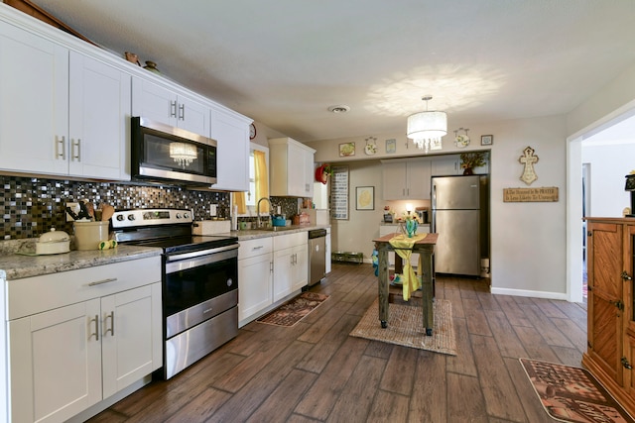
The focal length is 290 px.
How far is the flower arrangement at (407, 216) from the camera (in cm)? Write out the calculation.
Edge pixels: (395, 216), (421, 217)
Real span ≈ 31.0 cm
Apparent span = √((421 − 395)² + (217 − 216)²) = 26 px
Distance from the camera = focal length × real span / apparent span = 290 × 31.0 / 26 = 345.8 cm
